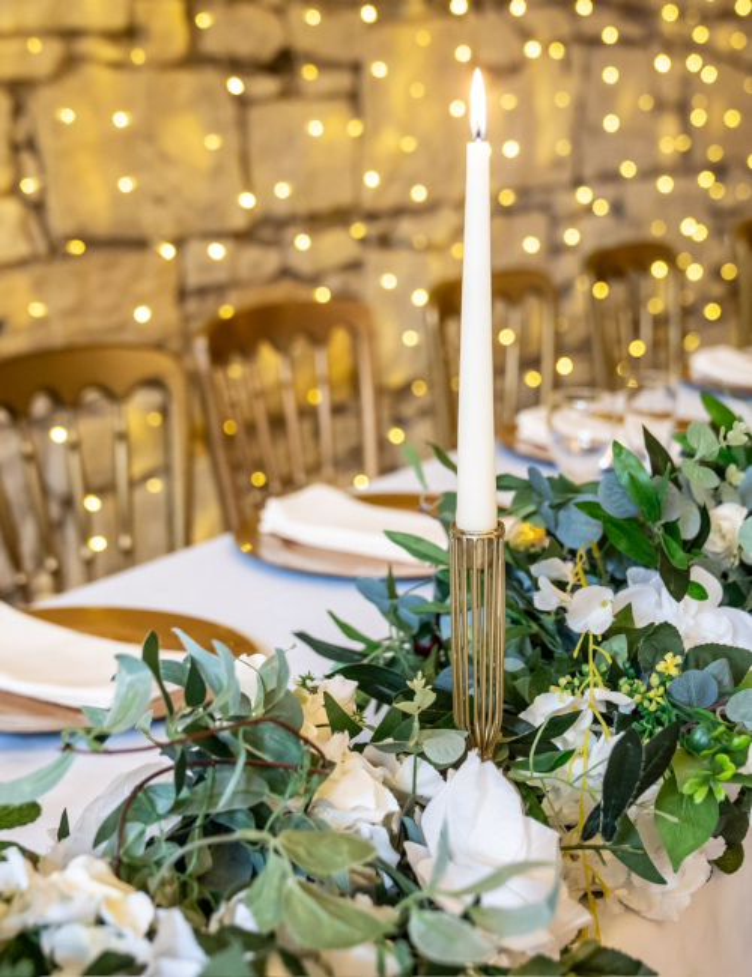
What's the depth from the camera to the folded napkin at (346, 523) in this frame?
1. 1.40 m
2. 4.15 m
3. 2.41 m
3. 2.41 m
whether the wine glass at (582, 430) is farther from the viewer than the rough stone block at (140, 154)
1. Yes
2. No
2. No
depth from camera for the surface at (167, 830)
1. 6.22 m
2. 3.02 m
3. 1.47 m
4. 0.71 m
3. 1.47 m
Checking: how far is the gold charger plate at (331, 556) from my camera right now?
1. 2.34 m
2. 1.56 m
1. 2.34 m
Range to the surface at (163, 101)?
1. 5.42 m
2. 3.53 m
2. 3.53 m
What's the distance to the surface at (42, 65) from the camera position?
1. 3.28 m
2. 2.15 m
1. 3.28 m
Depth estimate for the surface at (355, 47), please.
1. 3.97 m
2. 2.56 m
1. 3.97 m
